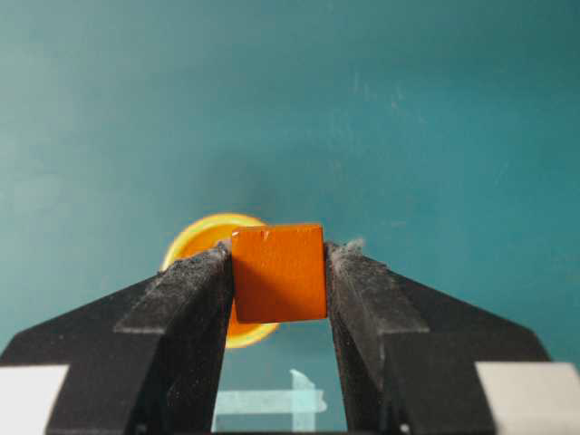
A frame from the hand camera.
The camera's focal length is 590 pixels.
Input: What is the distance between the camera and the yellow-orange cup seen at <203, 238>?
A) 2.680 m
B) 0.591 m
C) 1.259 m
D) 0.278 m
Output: D
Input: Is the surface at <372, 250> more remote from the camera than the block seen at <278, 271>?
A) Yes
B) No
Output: A
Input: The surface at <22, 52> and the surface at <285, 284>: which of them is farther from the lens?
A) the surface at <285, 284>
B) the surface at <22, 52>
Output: B
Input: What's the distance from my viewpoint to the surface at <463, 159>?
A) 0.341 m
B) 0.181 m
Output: A
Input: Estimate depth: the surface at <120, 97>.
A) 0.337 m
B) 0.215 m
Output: A
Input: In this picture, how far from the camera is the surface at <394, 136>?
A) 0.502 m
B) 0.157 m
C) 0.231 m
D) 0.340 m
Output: D
